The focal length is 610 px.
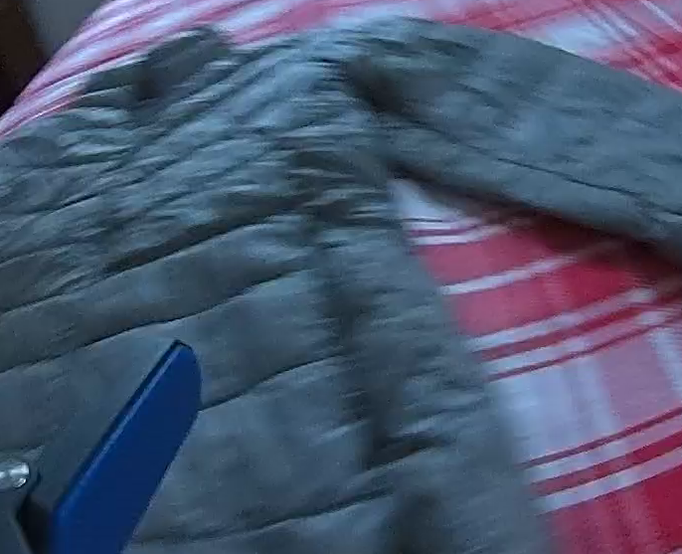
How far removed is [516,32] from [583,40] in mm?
60

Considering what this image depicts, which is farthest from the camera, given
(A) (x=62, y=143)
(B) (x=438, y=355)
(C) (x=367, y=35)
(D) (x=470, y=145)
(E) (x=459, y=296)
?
(A) (x=62, y=143)

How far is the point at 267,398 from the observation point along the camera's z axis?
265mm

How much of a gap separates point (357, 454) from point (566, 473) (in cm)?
7.8

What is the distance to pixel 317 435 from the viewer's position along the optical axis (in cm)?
24.2

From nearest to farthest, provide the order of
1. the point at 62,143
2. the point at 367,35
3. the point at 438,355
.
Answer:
the point at 438,355 → the point at 367,35 → the point at 62,143

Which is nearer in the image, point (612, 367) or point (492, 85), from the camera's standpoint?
point (612, 367)

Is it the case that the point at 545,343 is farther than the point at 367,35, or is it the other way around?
the point at 367,35

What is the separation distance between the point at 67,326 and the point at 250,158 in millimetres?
161

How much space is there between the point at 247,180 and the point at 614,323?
23.4cm

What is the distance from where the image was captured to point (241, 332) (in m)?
0.300

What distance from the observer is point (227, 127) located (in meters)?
0.442

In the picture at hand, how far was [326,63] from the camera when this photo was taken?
427 mm

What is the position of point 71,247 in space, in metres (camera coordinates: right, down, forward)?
(-0.201, -0.015, 0.424)

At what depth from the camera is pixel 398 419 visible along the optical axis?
220 millimetres

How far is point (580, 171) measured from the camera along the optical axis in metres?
0.299

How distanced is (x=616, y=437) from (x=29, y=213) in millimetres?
467

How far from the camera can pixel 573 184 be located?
0.294m

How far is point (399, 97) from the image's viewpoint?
39.6 cm

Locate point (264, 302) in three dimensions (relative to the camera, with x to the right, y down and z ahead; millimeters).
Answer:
(-38, 13, 307)

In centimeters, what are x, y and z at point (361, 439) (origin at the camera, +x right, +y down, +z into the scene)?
(0.6, 6.2, 22.9)

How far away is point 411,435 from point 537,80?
263 mm

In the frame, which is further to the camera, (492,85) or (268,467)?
(492,85)
